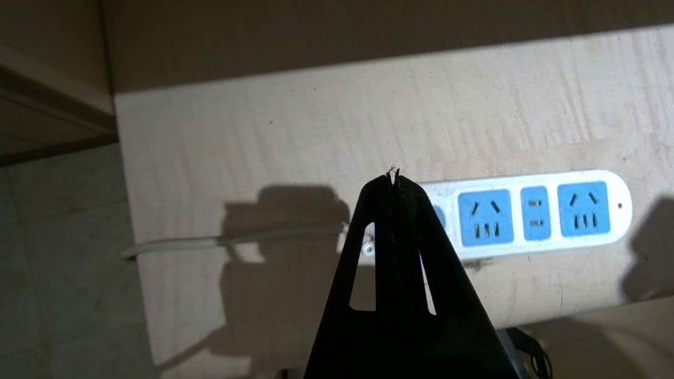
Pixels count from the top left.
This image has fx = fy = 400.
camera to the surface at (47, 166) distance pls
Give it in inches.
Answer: 38.7in
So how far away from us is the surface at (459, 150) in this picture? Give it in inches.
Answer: 11.8in
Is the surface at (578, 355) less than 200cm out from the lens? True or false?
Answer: true
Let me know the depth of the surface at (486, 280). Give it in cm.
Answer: 29.3cm
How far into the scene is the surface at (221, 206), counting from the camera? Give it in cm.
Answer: 29.1cm
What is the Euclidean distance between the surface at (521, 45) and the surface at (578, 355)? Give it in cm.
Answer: 102.0cm
